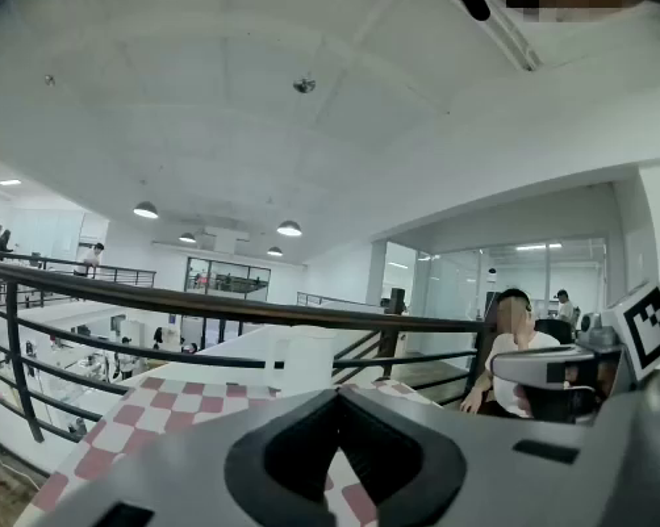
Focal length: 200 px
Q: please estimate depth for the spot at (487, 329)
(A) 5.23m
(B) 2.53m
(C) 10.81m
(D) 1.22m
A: D
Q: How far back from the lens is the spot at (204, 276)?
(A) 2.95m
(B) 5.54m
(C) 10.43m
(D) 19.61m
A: B
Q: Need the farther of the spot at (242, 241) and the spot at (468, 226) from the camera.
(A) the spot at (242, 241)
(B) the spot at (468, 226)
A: A
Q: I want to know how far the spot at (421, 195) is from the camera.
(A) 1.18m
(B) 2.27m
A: B
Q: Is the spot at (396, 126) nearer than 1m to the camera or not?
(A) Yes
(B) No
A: B
